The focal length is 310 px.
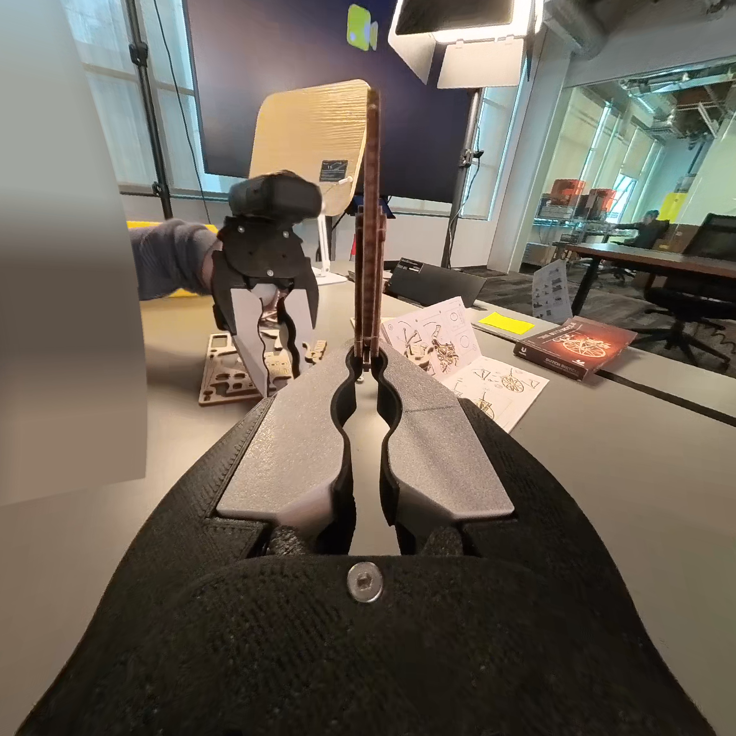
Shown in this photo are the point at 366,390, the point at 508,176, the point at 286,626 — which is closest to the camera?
the point at 286,626

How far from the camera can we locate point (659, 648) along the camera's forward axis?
146 millimetres

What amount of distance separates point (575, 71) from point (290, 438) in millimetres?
6140

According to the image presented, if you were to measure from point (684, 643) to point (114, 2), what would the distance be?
3456 mm

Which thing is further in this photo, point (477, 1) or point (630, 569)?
point (477, 1)

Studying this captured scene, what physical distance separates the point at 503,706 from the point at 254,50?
1.87m

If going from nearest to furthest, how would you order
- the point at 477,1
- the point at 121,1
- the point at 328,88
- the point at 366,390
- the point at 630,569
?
the point at 630,569, the point at 366,390, the point at 477,1, the point at 328,88, the point at 121,1

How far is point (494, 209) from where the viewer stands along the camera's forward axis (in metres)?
4.94

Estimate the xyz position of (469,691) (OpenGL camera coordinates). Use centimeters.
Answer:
(1.3, -4.1, -4.0)

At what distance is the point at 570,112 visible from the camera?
483.3 centimetres

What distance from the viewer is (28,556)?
159mm

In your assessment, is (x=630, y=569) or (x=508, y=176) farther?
(x=508, y=176)

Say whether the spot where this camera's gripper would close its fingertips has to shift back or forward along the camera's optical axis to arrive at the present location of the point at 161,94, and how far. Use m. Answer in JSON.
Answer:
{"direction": "forward", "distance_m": 2.052}

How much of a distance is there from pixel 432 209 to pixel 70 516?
15.515 ft

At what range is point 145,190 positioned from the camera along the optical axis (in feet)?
7.61

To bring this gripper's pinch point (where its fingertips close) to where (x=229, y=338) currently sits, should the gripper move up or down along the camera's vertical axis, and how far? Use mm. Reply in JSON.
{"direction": "up", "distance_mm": 25}

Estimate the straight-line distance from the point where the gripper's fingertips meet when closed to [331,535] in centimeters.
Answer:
11.7

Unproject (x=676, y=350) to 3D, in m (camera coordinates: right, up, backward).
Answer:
(2.383, 0.132, -2.386)

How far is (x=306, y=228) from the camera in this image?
2.70m

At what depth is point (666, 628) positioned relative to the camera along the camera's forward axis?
0.15 m

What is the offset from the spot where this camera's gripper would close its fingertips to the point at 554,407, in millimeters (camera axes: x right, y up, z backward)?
(198, -55, -174)

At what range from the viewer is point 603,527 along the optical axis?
0.20 meters

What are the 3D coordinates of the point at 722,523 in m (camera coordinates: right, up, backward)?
(0.242, -0.106, -0.212)

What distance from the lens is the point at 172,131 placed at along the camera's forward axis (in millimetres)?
2314

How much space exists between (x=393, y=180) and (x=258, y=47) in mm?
879

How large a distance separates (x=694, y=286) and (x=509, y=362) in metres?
2.78

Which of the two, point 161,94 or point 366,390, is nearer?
point 366,390
